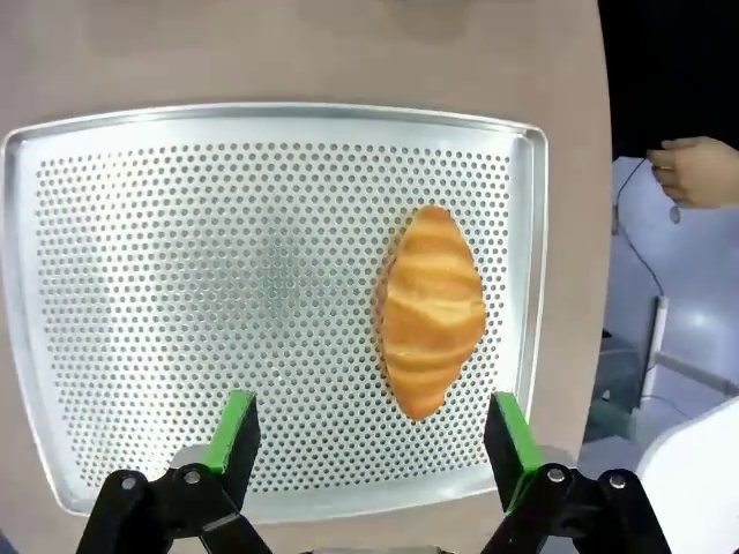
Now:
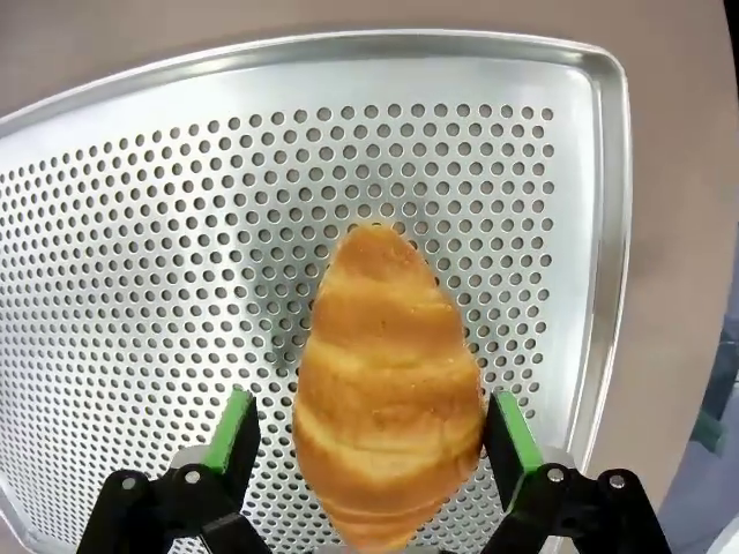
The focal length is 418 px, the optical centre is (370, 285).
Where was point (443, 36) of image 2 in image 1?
[464, 118]
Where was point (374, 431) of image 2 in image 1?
[444, 299]
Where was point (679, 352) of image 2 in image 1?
[581, 294]
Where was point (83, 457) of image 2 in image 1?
[183, 380]
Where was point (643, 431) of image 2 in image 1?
[566, 345]
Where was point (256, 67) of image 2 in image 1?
[371, 119]
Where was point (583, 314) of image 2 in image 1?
[525, 265]
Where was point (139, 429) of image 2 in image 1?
[251, 344]
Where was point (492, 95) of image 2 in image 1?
[482, 149]
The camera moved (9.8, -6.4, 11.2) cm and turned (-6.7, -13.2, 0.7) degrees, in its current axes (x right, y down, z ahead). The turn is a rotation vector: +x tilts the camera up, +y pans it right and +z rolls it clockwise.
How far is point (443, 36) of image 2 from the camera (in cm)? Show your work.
Match in image 1: (464, 118)
Lens distortion: too large to triangulate
Depth ~ 12.3 cm
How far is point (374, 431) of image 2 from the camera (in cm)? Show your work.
Match in image 1: (444, 299)
Lens distortion: small
With the camera's turn undone = (444, 299) rotated by (6.7, 13.2, -0.7) degrees = (550, 247)
Disparity in y = 247 - 431 = -184 px
Pixels from centre = 247 - 285 = -38 px
Depth = (focal length * move down - pixels from centre * move ahead) / disparity = (418 * (-6.4) - (-38) * 11.2) / (-184) = (-2675.2 - (-425.6)) / (-184) = -2249.6 / (-184) = 12.2 cm
